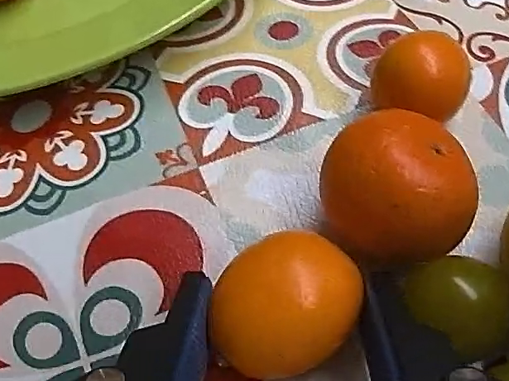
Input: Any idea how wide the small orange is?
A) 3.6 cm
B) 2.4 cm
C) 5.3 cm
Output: A
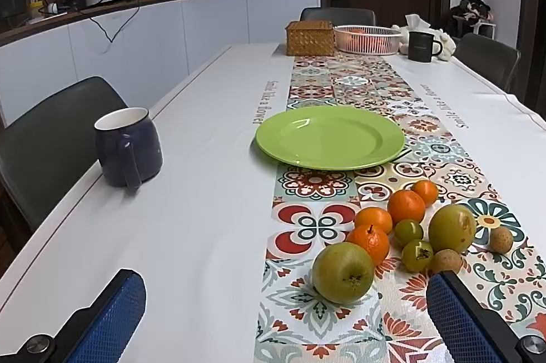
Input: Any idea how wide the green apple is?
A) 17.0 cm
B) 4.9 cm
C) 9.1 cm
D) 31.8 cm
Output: B
